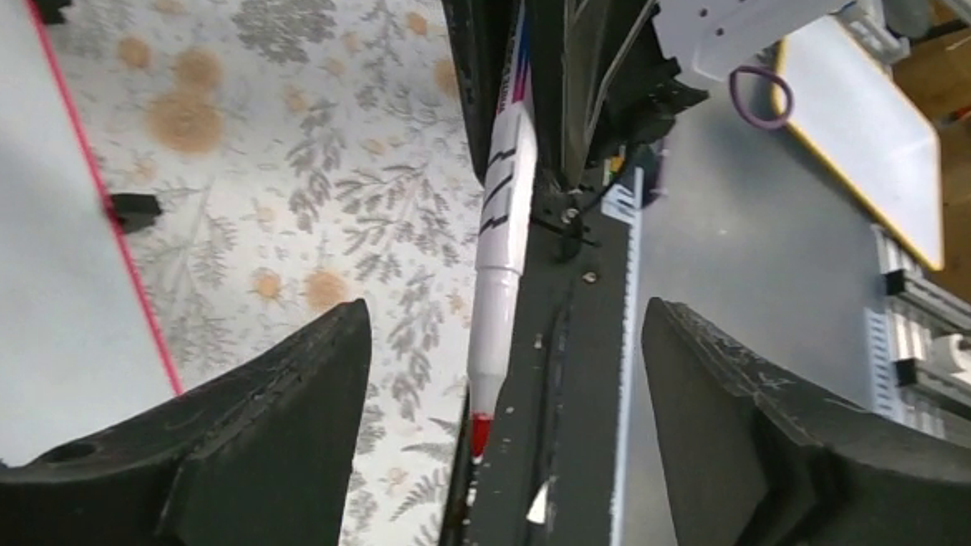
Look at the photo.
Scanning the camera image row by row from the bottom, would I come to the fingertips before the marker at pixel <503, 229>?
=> Yes.
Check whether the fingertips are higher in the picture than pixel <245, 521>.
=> Yes.
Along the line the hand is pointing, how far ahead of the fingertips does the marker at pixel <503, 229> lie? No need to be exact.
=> 0.01 meters in the pointing direction.
